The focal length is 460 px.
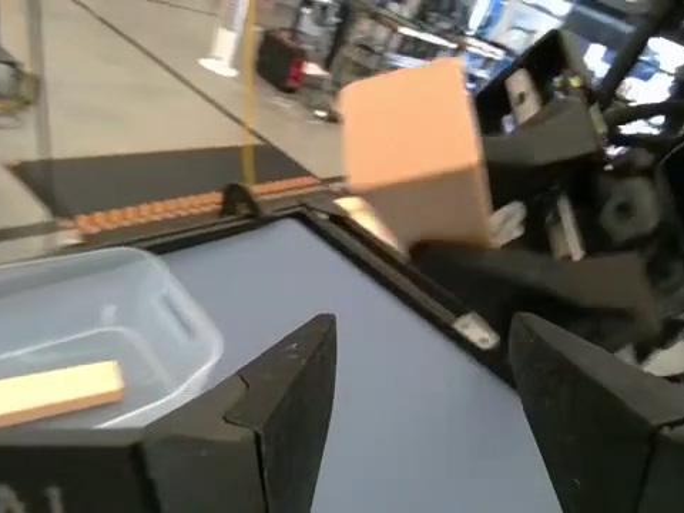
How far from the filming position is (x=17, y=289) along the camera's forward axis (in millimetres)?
414

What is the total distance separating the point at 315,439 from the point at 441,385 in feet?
1.46

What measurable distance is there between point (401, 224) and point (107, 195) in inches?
83.92

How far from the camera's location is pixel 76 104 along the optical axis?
99.24 inches

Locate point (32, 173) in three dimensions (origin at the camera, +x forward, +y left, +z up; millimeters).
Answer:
(1969, 1253, 338)

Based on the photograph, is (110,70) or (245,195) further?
(110,70)

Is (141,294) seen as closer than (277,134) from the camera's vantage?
Yes

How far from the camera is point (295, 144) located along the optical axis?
124.68 inches

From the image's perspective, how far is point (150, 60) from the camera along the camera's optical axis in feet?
11.35

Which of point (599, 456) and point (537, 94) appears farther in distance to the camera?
point (537, 94)

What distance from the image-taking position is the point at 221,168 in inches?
99.08

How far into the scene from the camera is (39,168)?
2.00 metres

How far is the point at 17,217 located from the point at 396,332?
5.673ft

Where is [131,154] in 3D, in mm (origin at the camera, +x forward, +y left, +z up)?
(2326, 1015, 495)

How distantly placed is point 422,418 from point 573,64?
0.36m

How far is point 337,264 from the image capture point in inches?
24.90

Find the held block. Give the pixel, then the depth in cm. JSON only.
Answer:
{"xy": [409, 143], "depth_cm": 10.3}

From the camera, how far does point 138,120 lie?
2.63m
